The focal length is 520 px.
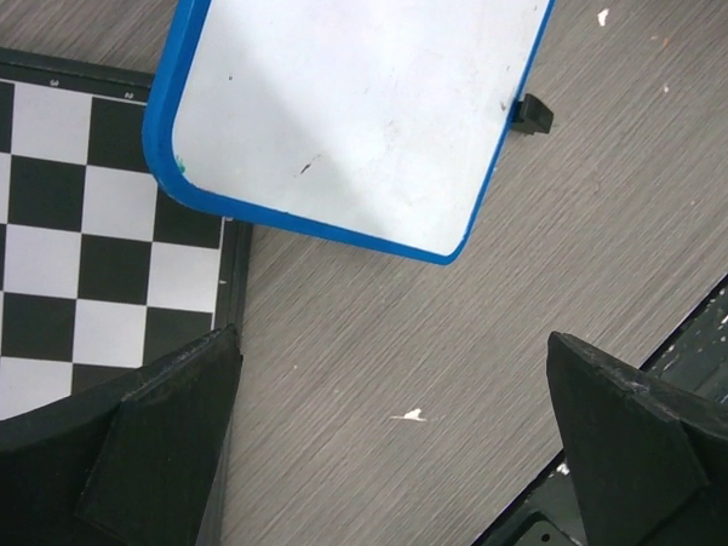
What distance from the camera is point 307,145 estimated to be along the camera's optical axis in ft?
0.572

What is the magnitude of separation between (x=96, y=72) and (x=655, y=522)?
0.303m

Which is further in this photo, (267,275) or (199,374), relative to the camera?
(267,275)

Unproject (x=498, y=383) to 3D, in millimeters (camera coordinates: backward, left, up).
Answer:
(-344, -90, -74)

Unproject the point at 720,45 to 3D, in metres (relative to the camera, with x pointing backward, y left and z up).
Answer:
(-0.326, -0.234, 0.150)

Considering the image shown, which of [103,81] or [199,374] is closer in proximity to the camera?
[199,374]

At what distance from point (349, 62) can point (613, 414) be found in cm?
13.7

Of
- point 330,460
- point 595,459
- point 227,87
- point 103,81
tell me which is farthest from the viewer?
point 330,460

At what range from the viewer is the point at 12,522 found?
6.5 cm

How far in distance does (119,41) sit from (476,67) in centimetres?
19.4

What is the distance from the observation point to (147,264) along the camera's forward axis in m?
0.291

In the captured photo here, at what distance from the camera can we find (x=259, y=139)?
6.17 inches

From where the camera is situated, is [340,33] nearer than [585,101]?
Yes

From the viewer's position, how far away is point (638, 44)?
1.054 ft

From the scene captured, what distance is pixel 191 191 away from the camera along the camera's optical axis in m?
0.145

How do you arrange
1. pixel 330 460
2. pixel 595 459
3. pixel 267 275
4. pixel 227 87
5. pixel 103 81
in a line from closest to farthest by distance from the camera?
pixel 595 459, pixel 227 87, pixel 103 81, pixel 267 275, pixel 330 460

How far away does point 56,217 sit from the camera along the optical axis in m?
0.283

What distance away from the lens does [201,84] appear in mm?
135

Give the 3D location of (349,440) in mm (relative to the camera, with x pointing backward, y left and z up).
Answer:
(-340, 9, -108)

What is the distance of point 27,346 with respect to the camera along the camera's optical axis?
0.291 metres

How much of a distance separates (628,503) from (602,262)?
0.275 m

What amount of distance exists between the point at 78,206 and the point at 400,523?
0.278 meters

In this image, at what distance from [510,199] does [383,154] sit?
0.144 m
